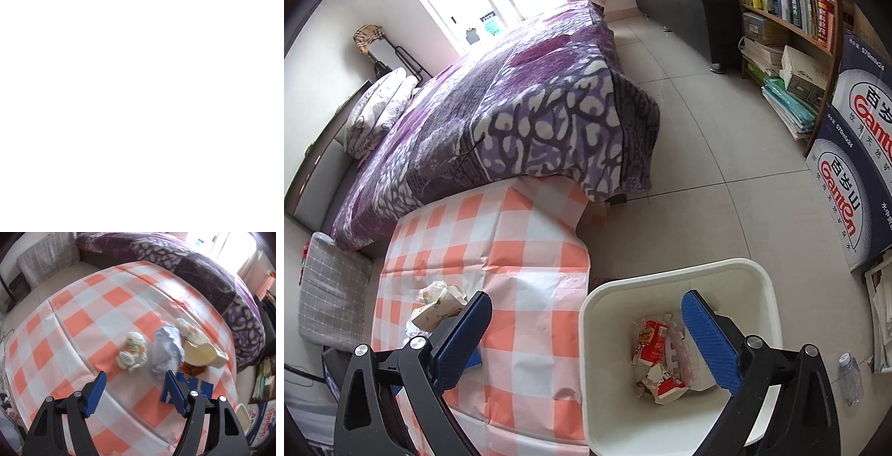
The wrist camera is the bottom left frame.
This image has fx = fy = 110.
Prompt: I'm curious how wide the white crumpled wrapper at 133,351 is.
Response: 3.9cm

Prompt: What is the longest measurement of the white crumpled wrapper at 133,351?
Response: 5.7cm

